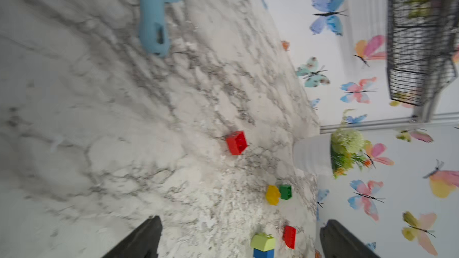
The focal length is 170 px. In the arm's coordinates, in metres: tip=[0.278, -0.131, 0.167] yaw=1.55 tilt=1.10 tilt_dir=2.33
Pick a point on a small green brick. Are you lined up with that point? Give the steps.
Small green brick: at (264, 242)
Where the gripper would land if lowered vertically: (124, 198)
Gap right in the image ≈ 0.247 m
Gap up in the image ≈ -0.106 m
Image right, in the arm's axes = (cos(yaw), sin(yaw)) = (cos(1.55), sin(1.55)) = (0.021, 1.000)
Image up, in the arm's axes = (-sin(yaw), cos(yaw)) = (-1.000, 0.021)
Move = gap right * image right + gap up * image up = 0.247 * (0.021, 1.000) + (-0.106) * (-1.000, 0.021) = (0.111, 0.245) m
New position = tip + move = (0.278, -0.131) + (0.111, 0.245) = (0.389, 0.114) m
Length of the move = sqrt(0.111^2 + 0.245^2) = 0.269 m
Lined up (within 0.02 m)? 0.269 >= 0.02, so no
